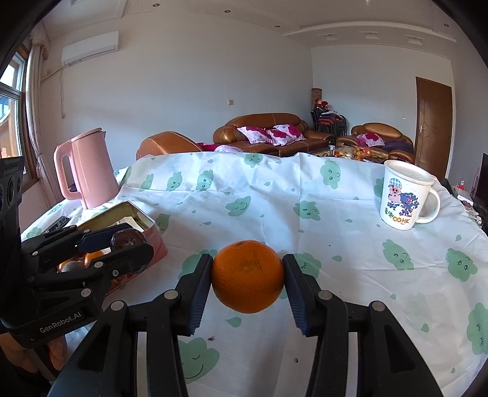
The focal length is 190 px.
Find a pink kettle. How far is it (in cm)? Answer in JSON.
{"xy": [97, 186], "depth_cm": 40.4}
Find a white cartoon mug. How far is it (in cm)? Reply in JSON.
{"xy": [402, 211], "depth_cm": 22.1}
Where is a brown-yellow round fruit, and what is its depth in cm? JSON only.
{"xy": [248, 273], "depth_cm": 9.8}
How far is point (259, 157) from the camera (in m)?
0.424
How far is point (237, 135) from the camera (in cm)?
252.8
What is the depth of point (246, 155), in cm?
42.8
